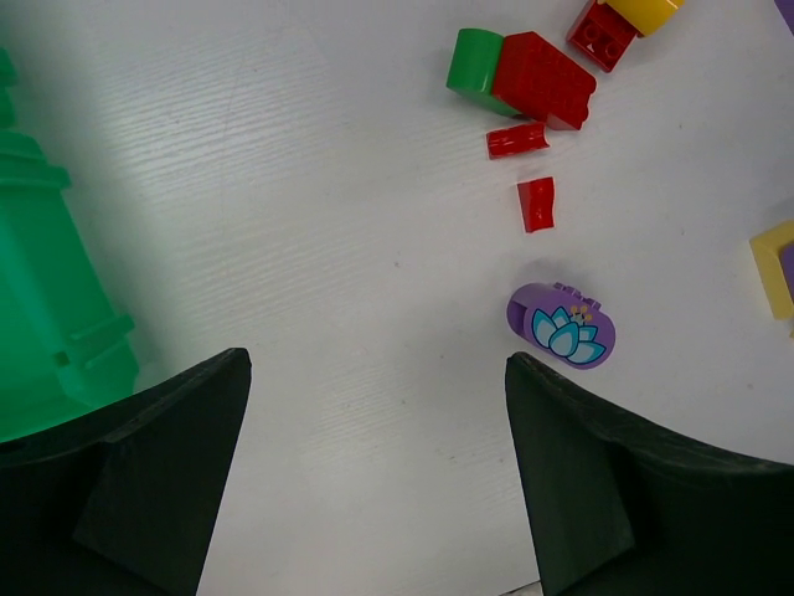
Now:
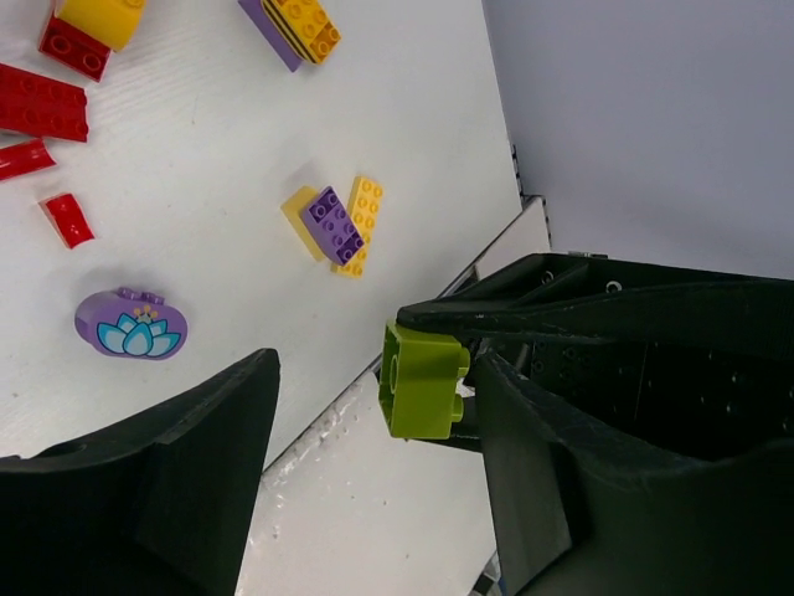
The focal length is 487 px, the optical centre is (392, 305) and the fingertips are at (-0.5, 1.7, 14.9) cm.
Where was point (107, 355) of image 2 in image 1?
[532, 344]
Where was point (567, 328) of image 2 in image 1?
out of view
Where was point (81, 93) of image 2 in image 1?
[592, 81]
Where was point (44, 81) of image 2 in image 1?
[571, 64]
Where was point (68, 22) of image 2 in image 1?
[611, 7]
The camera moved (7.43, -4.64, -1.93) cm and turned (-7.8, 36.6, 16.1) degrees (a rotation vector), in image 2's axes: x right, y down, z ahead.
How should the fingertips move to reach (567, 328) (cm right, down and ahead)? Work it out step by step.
Match in image 1: out of view, so can't triangulate
Estimated depth ≈ 15.3 cm
Right of the camera = (x − centre x) × depth ÷ focal length = (567 − 392) × 15.3 ÷ 487 = 5.5 cm
Down from the camera = (y − centre y) × depth ÷ focal length = (328 − 305) × 15.3 ÷ 487 = 0.7 cm
From the fingertips = (right, down, depth) − fingertips = (5.5, 0.7, 15.3) − (-0.5, 1.7, 14.9) = (6.0, -1.0, 0.4) cm
Between the fingers? no
